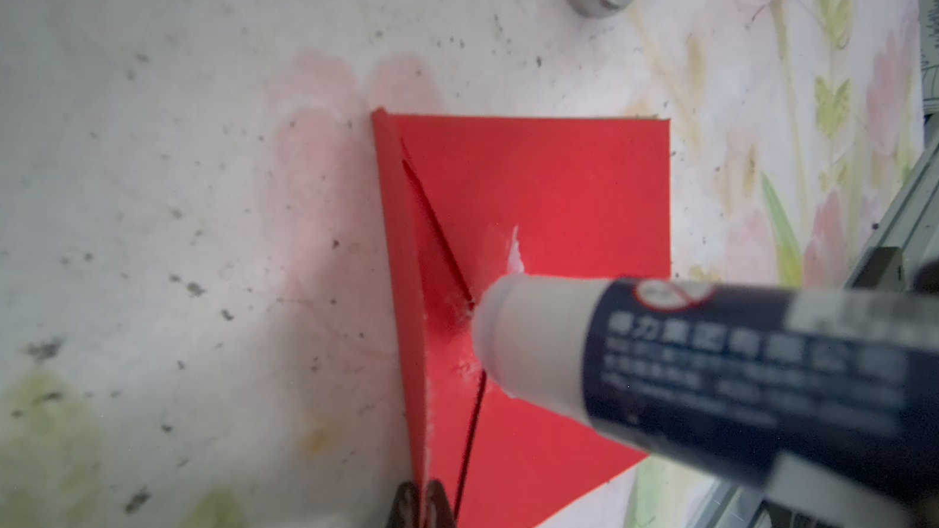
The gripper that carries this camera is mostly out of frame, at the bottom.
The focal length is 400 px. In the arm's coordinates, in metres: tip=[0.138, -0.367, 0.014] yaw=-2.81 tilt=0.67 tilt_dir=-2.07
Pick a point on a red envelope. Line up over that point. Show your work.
Red envelope: pixel (556, 188)
Where the gripper would land: (412, 497)
Offset right in the picture ≈ 0.046 m
Offset up in the picture ≈ 0.074 m
Picture right, in the arm's axes = (cos(yaw), sin(yaw)) = (cos(-2.81), sin(-2.81)) = (-0.946, -0.326)
Picture up, in the arm's axes = (-sin(yaw), cos(yaw)) = (0.326, -0.946)
Move = offset right × picture right + offset up × picture up = 0.046 × (-0.946, -0.326) + 0.074 × (0.326, -0.946) = (-0.019, -0.085) m
Goal = tip + move = (0.138, -0.367) + (-0.019, -0.085) = (0.119, -0.452) m
Distance to move = √((-0.019)² + (-0.085)²) = 0.087 m
Lined up before the move (within 0.02 m)? 0.087 ≥ 0.02, so no
